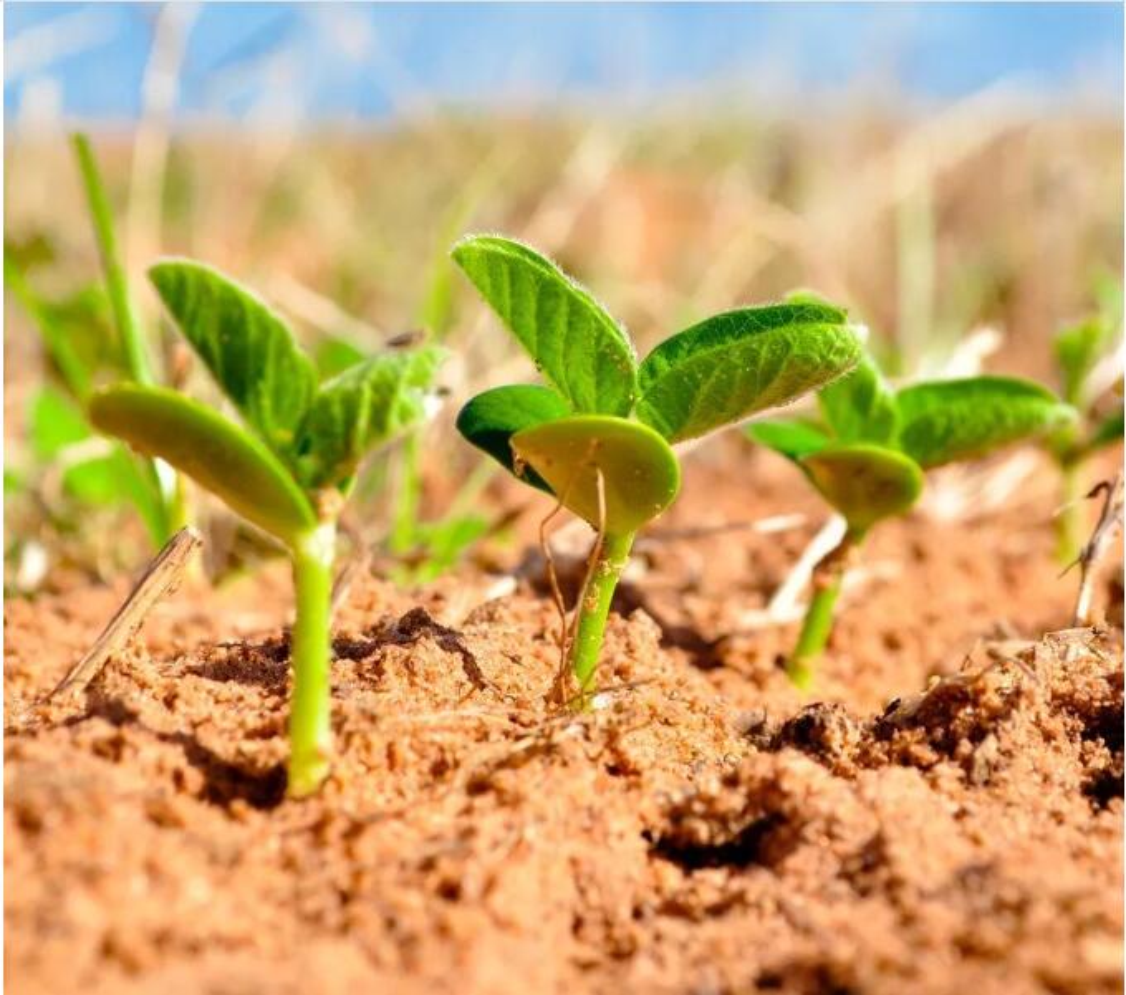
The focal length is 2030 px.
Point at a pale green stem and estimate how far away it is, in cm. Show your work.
Position in the image: (125, 315)
Opposite edges: (78, 133), (178, 527)
Apparent span = √((178 - 78)² + (527 - 133)²) = 406 px
Real span ≈ 5.9 cm
Depth = focal length × real span / apparent span = 2030 × 5.9 / 406 = 29.5 cm
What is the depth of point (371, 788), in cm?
19.0
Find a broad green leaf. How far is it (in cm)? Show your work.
Position in the image: (207, 454)
Opposite edges: (100, 391), (317, 522)
Apparent span = √((317 - 100)² + (522 - 391)²) = 253 px
Real span ≈ 2.3 cm
Depth = focal length × real span / apparent span = 2030 × 2.3 / 253 = 18.5 cm
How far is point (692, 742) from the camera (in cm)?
21.0
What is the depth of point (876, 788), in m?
0.19
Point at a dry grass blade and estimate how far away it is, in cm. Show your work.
Position in the image: (134, 608)
Opposite edges: (50, 699), (196, 532)
Apparent span = √((196 - 50)² + (699 - 532)²) = 222 px
Real span ≈ 2.4 cm
Depth = focal length × real span / apparent span = 2030 × 2.4 / 222 = 21.9 cm
